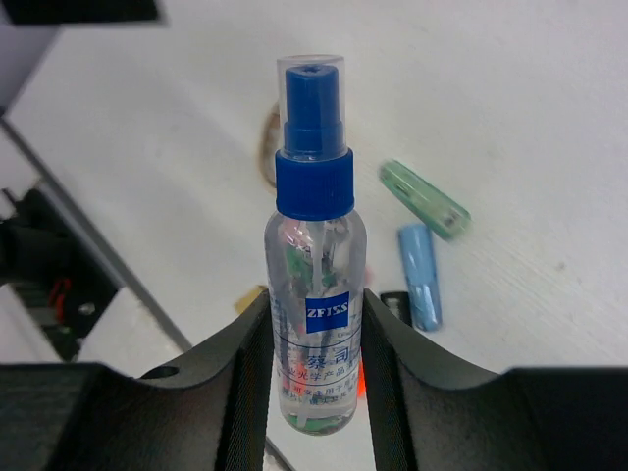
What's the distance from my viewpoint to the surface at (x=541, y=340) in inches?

11.0 inches.

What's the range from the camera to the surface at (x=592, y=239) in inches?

10.9 inches.

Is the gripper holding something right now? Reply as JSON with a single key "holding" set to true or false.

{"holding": true}

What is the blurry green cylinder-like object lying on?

a pale, whitish surface

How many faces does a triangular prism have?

five faces

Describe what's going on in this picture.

A black gripper is holding up a clear spray bottle with a blue top and a ZEISS label. Behind it, out of focus, is a pale surface with a few small objects on it, including a green one and a blue one. Some dark equipment is visible at the left edge.

